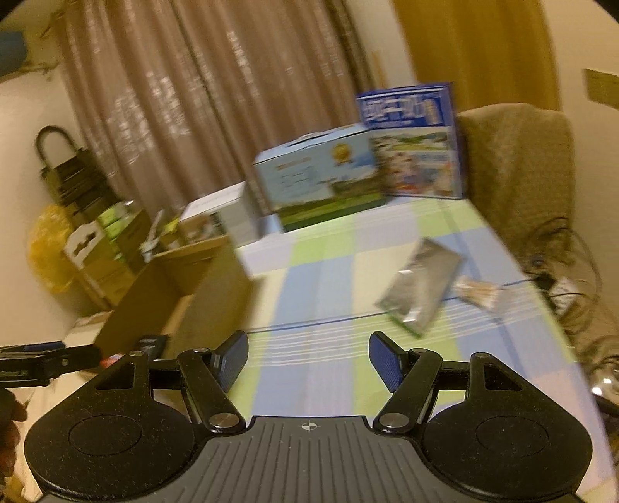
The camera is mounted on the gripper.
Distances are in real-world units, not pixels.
If I drew a straight line from the spot at pixel (390, 146) to the spot at pixel (496, 68), how long would it be? Answer in a sentence.
It's about 41.7cm.
What's the distance from my viewpoint to the spot at pixel (496, 68)? Tell me briefly.
Approximately 52.0cm.
I'm trying to figure out how much farther back the spot at pixel (145, 133) is than the spot at pixel (130, 227). Any idea? Tell me briefly.
Looks like 22.1cm.
Let me know how far beyond the spot at pixel (327, 474) the spot at pixel (104, 112) sits along the viewing direction. Answer in a sentence.
I'd say 130.8cm.
Less than 20cm from the camera: is that where the spot at pixel (300, 349) is? Yes or no?
no
depth of the spot at pixel (390, 146)
Tell me briefly.
Around 63.9cm.
Could you tell me how far apart the spot at pixel (130, 227) and the spot at pixel (327, 474) really are? Tell me briefly.
Straight line: 149.8cm.
Between the spot at pixel (300, 349) and the spot at pixel (145, 133), how far is it? Tell me briefly.
Straight line: 172.1cm.
